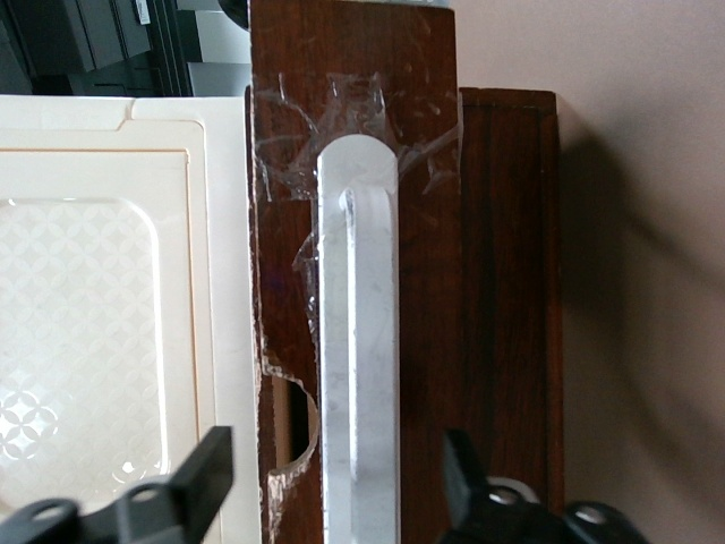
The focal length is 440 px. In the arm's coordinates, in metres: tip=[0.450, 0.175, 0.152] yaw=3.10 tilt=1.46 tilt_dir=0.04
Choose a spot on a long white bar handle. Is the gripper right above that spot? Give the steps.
Long white bar handle: at (359, 339)
Going straight down, the gripper lands at: (333, 418)
Error right in the picture ~ 0.016 m
Error up in the picture ~ 0.039 m
Picture right, in the arm's axes = (cos(yaw), sin(yaw)) = (cos(3.10), sin(3.10)) = (-0.999, 0.042)
Picture up, in the arm's axes = (-sin(yaw), cos(yaw)) = (-0.042, -0.999)
Move = error right * picture right + error up * picture up = 0.016 * (-0.999, 0.042) + 0.039 * (-0.042, -0.999) = (-0.018, -0.038) m
Goal = tip + move = (0.450, 0.175) + (-0.018, -0.038) = (0.432, 0.137) m
Length of the move = sqrt((-0.018)**2 + (-0.038)**2) = 0.042 m
Lined up (within 0.02 m)? 0.042 >= 0.02, so no
